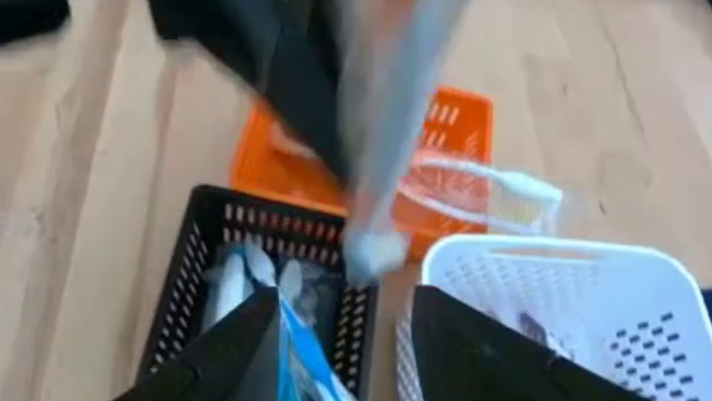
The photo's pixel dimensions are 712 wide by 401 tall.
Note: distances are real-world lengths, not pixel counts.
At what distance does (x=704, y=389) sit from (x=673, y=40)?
0.360m

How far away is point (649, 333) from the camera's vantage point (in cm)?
32.6

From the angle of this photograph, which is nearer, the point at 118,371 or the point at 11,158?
the point at 118,371

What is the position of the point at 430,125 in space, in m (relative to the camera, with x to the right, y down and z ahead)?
(0.049, -0.051, 0.389)

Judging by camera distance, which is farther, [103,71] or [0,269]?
[103,71]

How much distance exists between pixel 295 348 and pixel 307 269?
0.066m

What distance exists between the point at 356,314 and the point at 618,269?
146 mm

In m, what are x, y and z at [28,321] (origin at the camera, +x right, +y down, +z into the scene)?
(-0.192, 0.071, 0.300)

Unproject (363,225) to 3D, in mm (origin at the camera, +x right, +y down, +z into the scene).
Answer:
(1, 6, 138)

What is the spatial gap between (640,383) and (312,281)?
0.637 feet

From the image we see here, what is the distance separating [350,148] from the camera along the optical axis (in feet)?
0.437

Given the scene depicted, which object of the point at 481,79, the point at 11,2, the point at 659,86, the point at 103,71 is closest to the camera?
the point at 11,2

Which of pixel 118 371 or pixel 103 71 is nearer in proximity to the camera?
pixel 118 371

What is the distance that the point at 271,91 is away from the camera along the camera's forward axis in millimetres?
133

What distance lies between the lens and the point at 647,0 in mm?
557

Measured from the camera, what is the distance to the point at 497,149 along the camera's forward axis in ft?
1.426

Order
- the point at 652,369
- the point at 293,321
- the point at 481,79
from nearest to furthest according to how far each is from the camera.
1. the point at 293,321
2. the point at 652,369
3. the point at 481,79

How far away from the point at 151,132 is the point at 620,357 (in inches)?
13.11

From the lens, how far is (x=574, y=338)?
1.203 feet

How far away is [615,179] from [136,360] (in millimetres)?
368

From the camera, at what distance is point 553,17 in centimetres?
52.0

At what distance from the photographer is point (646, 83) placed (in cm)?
50.3

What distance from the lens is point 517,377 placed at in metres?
0.069
